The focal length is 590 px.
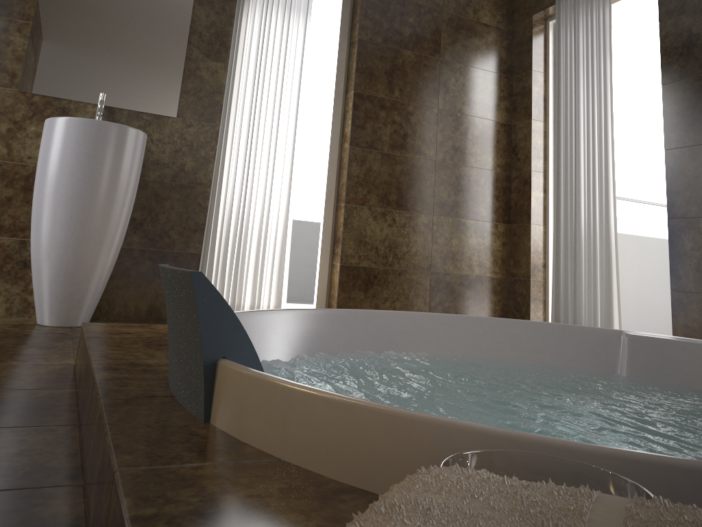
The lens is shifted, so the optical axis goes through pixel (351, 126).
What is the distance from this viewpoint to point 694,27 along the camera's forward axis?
10.1 feet

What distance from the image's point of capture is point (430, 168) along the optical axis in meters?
3.90

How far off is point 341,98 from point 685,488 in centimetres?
335

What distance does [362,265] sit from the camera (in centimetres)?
357

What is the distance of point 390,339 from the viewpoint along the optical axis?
2.03 meters

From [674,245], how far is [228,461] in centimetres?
289

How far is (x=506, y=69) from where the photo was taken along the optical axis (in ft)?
14.2

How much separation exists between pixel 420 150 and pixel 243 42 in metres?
1.34

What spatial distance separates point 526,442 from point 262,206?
111 inches

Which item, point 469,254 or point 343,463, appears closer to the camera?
point 343,463

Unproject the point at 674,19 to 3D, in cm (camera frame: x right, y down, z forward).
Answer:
(174, -58, 319)

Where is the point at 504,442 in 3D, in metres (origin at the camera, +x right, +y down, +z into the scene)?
(0.15, 0.31, 0.58)

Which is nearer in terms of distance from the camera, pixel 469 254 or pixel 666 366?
pixel 666 366

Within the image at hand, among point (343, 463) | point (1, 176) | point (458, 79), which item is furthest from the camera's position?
point (458, 79)

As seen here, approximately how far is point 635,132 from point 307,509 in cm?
400

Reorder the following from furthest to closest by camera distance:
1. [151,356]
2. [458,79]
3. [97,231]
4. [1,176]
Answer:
[458,79]
[1,176]
[97,231]
[151,356]

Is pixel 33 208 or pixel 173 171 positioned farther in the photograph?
pixel 173 171

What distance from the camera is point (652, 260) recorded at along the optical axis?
12.6ft

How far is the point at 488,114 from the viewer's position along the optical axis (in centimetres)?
418

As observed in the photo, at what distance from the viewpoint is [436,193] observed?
3.88 meters

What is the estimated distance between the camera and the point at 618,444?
1.04 meters

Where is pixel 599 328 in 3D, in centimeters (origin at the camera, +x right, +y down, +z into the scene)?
(88, 71, 210)

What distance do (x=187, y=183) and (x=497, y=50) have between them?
2.41m
